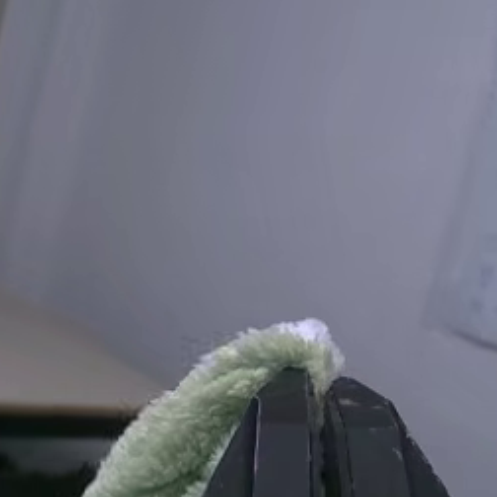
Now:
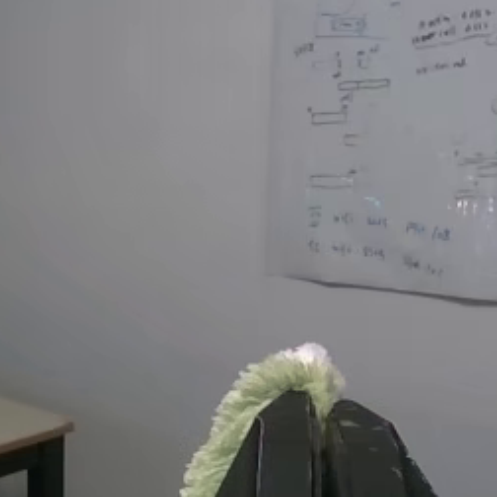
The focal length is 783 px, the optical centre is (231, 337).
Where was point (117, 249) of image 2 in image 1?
[286, 271]
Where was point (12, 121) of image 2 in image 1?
[223, 138]
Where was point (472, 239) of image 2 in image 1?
out of view
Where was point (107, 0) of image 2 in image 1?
[335, 43]
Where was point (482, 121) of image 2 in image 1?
out of view
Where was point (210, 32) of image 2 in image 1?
[423, 83]
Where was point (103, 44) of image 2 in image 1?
[322, 81]
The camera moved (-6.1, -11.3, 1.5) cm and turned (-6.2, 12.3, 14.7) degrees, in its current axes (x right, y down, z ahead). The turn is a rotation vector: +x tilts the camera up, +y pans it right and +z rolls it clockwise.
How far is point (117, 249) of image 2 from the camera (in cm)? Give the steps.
In image 1: (286, 271)
Lens distortion: small
Corrected for the turn = (286, 271) rotated by (6.2, -12.3, -14.7) degrees = (88, 194)
Parallax in y = 194 - 249 = -55 px
Pixels from centre = 194 - 337 = -143 px
Depth = (focal length * move down - pixels from centre * move ahead) / parallax = (783 * (-11.3) - (-143) * 1.5) / (-55) = (-8847.9 - (-214.5)) / (-55) = -8633.4 / (-55) = 157.0 cm
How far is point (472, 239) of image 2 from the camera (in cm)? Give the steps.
In image 1: out of view, so can't triangulate
Estimated depth ≈ 125.0 cm
